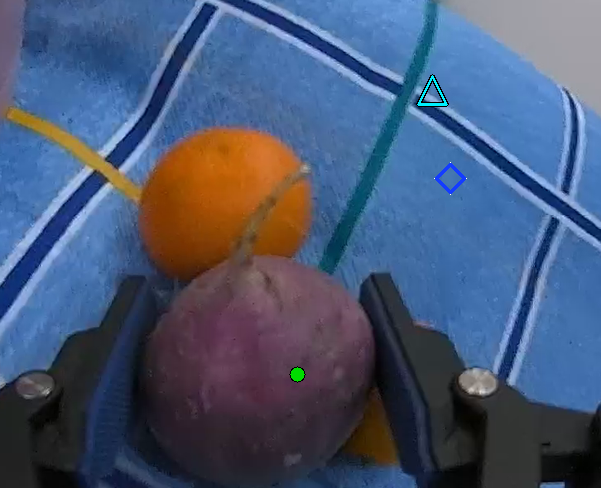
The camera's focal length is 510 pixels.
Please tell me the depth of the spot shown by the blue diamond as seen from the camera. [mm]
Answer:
174 mm
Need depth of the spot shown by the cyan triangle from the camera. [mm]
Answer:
176 mm
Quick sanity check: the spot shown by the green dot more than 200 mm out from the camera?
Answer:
no
